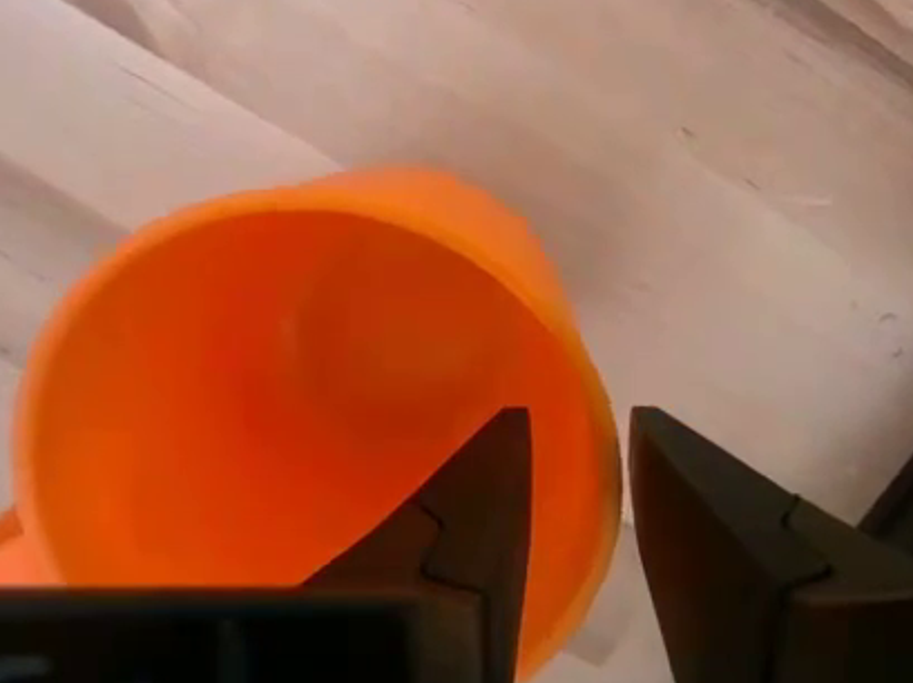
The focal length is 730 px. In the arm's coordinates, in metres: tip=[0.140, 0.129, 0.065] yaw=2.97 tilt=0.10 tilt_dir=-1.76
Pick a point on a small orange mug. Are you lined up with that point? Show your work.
Small orange mug: pixel (295, 385)
Spot straight below the gripper: (590, 435)
Offset right in the image ≈ -0.066 m
Offset up in the image ≈ -0.017 m, after correcting for the viewing angle (in raw pixels, the point is above the landing spot)
Image right, in the arm's axes = (cos(yaw), sin(yaw)) = (cos(2.97), sin(2.97)) = (-0.985, 0.171)
Image up, in the arm's axes = (-sin(yaw), cos(yaw)) = (-0.171, -0.985)
Move = offset right × image right + offset up × image up = -0.066 × (-0.985, 0.171) + (-0.017) × (-0.171, -0.985) = (0.068, 0.005) m
Goal = tip + move = (0.140, 0.129) + (0.068, 0.005) = (0.208, 0.134) m
Length of the move = √(0.068² + 0.005²) = 0.068 m
Lined up (within 0.02 m)? 0.068 ≥ 0.02, so no
